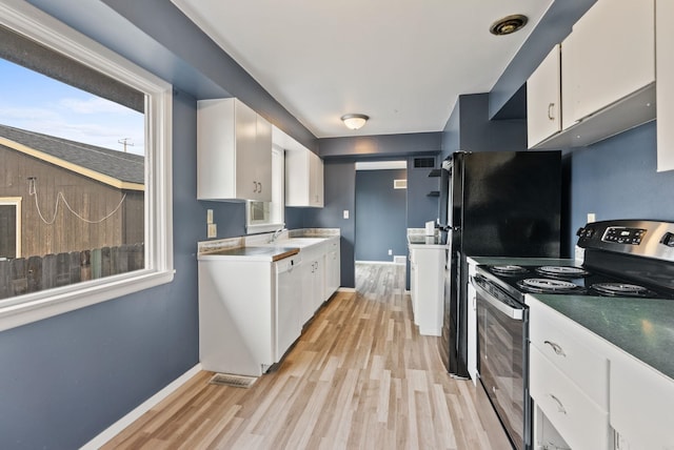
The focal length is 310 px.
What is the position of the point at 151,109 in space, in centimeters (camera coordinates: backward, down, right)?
(-206, -76, -122)

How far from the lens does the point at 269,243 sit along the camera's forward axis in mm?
3596

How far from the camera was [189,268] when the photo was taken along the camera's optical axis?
233 centimetres

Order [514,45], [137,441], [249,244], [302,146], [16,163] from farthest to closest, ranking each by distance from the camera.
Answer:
[302,146] → [249,244] → [514,45] → [137,441] → [16,163]

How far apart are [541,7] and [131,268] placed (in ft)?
9.32

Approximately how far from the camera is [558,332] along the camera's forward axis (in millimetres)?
999

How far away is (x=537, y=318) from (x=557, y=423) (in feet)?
1.07

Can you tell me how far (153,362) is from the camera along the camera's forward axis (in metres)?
1.98

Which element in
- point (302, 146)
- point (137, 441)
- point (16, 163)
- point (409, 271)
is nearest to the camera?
point (16, 163)

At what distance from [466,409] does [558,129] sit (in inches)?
66.7

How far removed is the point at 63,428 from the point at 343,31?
256 cm

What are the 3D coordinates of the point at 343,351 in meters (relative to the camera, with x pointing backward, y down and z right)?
(-2.78, 1.13, 0.06)

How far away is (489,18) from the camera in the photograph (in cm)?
183

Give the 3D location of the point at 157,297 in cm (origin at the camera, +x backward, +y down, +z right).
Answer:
(-203, 47, -116)

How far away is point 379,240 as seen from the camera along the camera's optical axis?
296 inches

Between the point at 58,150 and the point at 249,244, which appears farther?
the point at 249,244

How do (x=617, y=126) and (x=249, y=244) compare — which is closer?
(x=617, y=126)

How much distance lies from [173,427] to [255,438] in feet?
1.64

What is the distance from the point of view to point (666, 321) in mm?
880

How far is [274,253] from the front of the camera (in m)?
2.42

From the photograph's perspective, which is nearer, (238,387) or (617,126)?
(617,126)

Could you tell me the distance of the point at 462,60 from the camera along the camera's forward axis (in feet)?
7.60

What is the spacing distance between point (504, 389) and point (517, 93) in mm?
1925
